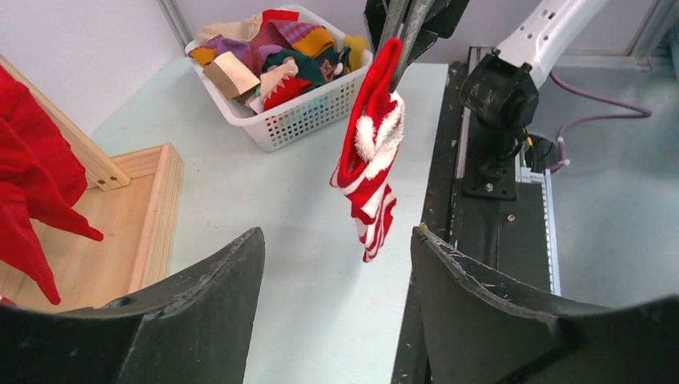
- distance left right from fingers to the red-and-white striped fabric sock at (373,138)? Give it in cm.
- 1.9 centimeters right.
